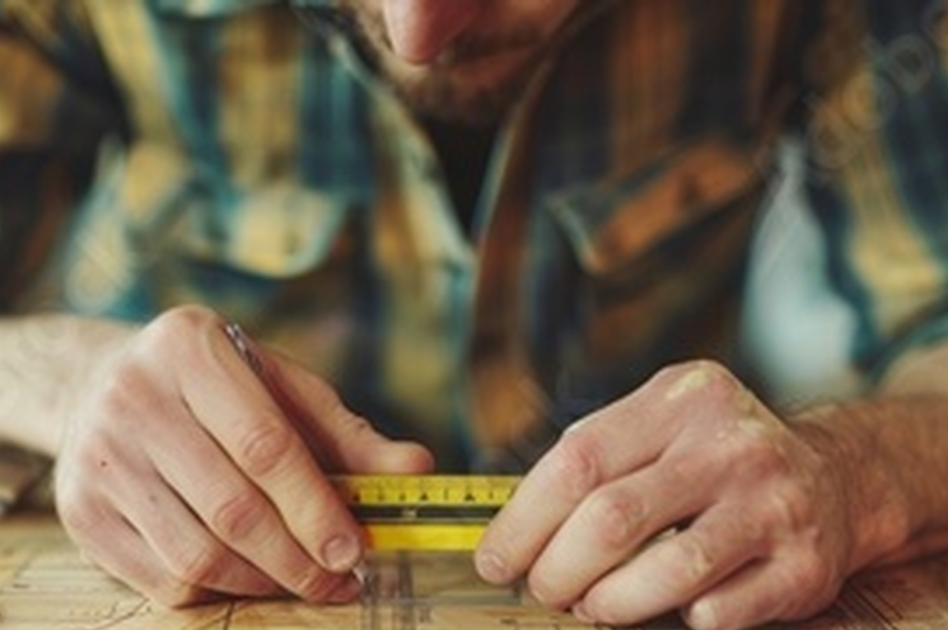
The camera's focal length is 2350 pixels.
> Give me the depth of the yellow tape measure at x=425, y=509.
31.6 in.
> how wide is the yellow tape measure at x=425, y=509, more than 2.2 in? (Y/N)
N.
